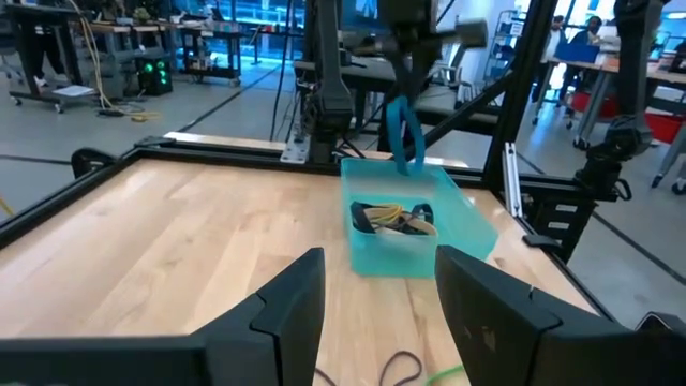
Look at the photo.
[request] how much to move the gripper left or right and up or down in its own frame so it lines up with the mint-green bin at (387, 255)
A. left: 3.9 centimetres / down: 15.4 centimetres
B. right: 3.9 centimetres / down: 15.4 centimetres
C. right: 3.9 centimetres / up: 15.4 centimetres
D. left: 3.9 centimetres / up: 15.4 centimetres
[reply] B. right: 3.9 centimetres / down: 15.4 centimetres
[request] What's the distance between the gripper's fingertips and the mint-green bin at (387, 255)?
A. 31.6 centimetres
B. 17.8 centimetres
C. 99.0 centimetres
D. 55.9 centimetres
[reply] A. 31.6 centimetres
